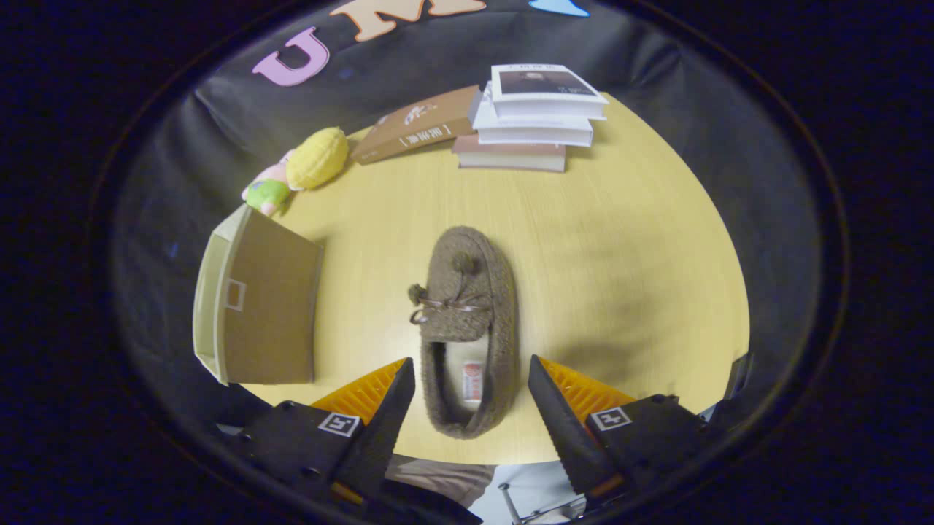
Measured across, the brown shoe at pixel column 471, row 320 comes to 8.8 cm.
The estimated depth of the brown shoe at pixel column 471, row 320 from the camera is 18.5 cm.
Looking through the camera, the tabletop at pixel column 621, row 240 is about 24.3 cm away.
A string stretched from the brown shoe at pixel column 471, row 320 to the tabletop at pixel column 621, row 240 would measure 20.5 cm.
